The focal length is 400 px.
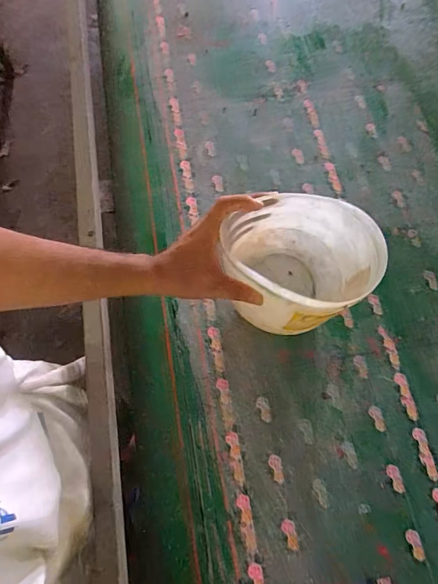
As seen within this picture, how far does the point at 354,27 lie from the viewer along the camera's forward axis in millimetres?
830

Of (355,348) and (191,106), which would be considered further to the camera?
(191,106)

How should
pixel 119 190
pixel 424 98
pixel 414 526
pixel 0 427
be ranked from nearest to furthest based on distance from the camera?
pixel 0 427, pixel 414 526, pixel 119 190, pixel 424 98

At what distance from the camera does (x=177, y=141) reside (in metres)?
0.720

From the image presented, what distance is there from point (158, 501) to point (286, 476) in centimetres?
16.7

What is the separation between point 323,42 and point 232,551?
3.003 feet

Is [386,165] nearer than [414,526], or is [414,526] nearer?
[414,526]

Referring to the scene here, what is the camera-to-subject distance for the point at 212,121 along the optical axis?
74.1cm

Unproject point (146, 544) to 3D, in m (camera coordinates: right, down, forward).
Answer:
(-0.088, 0.309, 0.488)

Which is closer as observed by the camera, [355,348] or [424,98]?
[355,348]

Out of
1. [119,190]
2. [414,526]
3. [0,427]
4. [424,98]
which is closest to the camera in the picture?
[0,427]

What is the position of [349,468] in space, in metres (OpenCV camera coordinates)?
(0.172, 0.233, 0.525)

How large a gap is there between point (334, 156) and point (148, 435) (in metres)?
0.555

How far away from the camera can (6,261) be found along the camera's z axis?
0.412 meters

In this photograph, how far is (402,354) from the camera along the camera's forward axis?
0.582 m

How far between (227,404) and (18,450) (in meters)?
0.273

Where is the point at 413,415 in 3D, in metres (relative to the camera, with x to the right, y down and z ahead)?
(0.270, 0.171, 0.553)

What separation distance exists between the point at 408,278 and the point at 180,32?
2.191ft

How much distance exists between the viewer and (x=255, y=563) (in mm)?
486

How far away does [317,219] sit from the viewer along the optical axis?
0.529 metres

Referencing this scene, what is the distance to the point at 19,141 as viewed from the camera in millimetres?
1967

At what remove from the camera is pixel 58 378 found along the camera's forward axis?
544mm

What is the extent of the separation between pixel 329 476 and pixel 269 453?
0.081m
